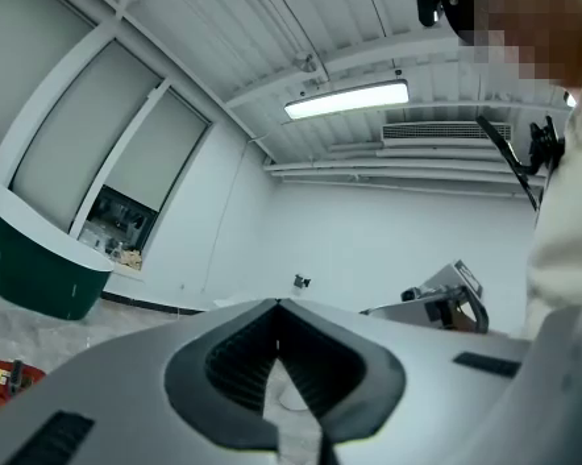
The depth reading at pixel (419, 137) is 1.7 m.
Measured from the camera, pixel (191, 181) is 2.3 m away.
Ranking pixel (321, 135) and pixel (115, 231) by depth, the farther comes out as pixel (321, 135).
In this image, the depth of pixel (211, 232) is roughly 2.6 m.
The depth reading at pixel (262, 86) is 1.7 m.
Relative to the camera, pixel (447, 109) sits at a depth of 1.5 m.
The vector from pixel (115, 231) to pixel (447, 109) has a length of 3.8 m.
